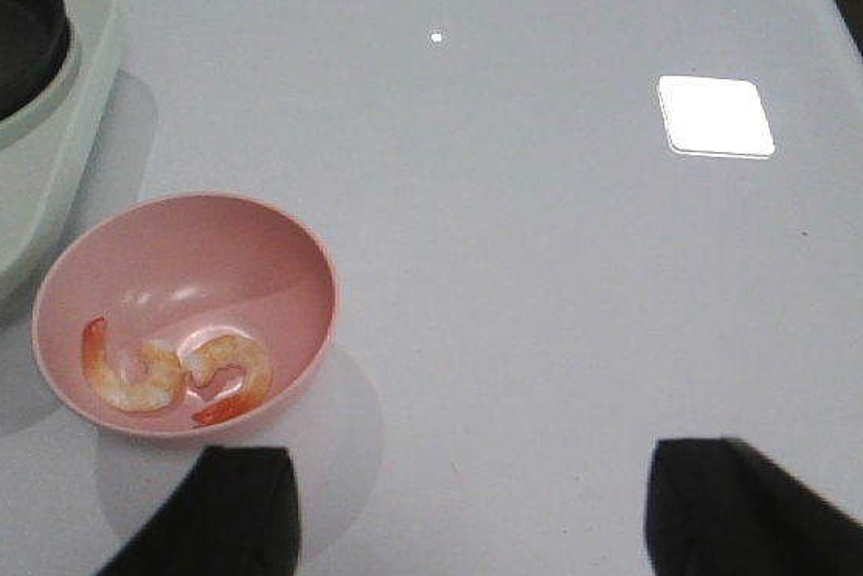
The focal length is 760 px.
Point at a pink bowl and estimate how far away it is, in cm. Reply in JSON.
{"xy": [185, 270], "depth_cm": 40.0}
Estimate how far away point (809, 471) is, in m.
0.401
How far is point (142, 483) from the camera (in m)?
0.364
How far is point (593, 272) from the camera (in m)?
0.459
